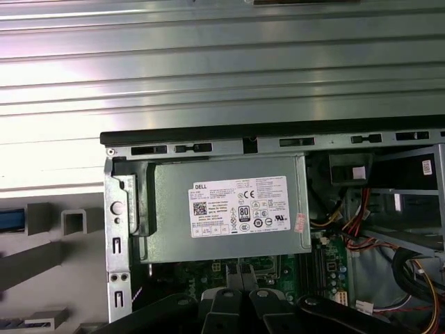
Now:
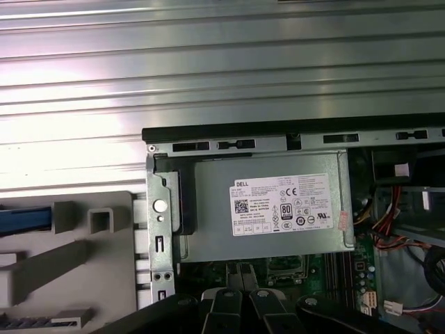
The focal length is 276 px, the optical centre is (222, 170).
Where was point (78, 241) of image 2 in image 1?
[54, 242]
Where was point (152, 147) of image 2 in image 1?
[111, 151]
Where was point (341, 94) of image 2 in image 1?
[316, 96]
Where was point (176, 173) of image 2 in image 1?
[134, 176]
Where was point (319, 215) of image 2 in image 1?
[276, 217]
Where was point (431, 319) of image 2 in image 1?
[403, 318]
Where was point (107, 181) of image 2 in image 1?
[83, 182]
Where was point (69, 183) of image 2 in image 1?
[45, 184]
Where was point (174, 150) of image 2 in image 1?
[132, 153]
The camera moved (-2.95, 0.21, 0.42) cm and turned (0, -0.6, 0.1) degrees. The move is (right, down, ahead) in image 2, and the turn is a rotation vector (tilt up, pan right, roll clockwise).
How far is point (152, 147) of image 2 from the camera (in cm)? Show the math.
Match in image 1: (111, 151)
Lens distortion: small
With the camera's turn undone = (111, 151) rotated by (0, 0.6, -0.1) degrees = (114, 151)
Parallax in x = 114 - 152 = -38 px
Pixels from centre = 114 - 222 = -108 px
Depth = (focal length * move right - pixels from centre * move ahead) / parallax = (276 * (-2.95) - (-108) * 0.42) / (-38) = (-814.2 - (-45.36)) / (-38) = -768.84 / (-38) = 20.2 cm
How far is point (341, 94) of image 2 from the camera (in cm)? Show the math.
Match in image 1: (316, 96)
Lens distortion: small
With the camera's turn undone = (316, 96) rotated by (0, 0.6, -0.1) degrees = (319, 96)
Parallax in x = 319 - 341 = -22 px
Pixels from centre = 319 - 222 = 97 px
Depth = (focal length * move right - pixels from centre * move ahead) / parallax = (276 * (-2.95) - 97 * 0.42) / (-22) = (-814.2 - 40.74) / (-22) = -854.94 / (-22) = 38.9 cm
